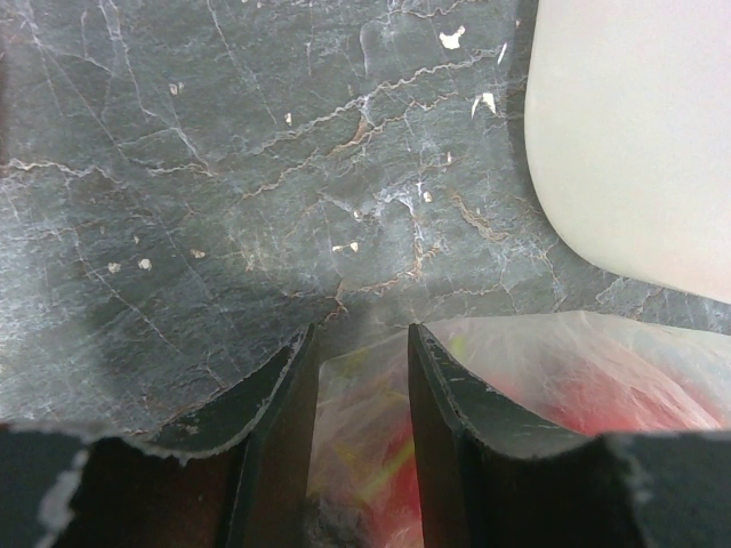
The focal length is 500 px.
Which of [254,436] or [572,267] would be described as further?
[572,267]

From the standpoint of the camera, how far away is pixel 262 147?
0.449ft

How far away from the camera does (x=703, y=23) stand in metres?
0.116

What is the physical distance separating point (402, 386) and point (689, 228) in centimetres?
9.7

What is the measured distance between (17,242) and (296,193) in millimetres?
69

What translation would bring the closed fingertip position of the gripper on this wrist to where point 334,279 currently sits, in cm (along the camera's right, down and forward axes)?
(-0.9, -1.7, 0.5)

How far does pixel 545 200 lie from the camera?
0.176m

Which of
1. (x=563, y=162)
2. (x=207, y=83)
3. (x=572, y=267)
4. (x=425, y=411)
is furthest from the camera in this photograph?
(x=572, y=267)

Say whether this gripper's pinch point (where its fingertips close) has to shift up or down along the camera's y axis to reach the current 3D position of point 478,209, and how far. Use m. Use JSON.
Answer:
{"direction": "up", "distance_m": 0.042}

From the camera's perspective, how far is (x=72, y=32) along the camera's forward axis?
0.112 meters

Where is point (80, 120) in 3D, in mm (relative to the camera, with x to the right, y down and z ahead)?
(-66, -36, 115)

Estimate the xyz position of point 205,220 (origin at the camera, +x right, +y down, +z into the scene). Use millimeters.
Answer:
(-43, -14, 132)

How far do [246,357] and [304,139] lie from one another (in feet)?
0.214

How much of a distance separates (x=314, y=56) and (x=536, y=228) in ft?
0.352

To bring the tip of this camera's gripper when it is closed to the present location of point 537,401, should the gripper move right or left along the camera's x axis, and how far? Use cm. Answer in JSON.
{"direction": "right", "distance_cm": 6.6}

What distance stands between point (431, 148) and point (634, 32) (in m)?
0.065

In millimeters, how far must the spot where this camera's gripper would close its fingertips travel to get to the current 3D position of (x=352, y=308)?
13

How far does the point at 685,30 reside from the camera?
120mm

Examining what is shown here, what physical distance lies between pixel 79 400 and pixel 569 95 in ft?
0.538

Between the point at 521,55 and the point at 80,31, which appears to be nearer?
the point at 80,31

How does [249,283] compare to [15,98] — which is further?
[249,283]

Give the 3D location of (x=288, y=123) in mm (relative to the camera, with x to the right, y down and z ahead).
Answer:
(-22, -42, 140)

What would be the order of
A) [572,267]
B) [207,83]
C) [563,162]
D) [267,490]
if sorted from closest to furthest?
[267,490] → [207,83] → [563,162] → [572,267]

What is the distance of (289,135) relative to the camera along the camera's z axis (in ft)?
0.460

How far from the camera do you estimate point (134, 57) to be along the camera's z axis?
119mm

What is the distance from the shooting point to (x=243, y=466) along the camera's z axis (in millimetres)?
58

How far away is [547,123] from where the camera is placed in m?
0.163
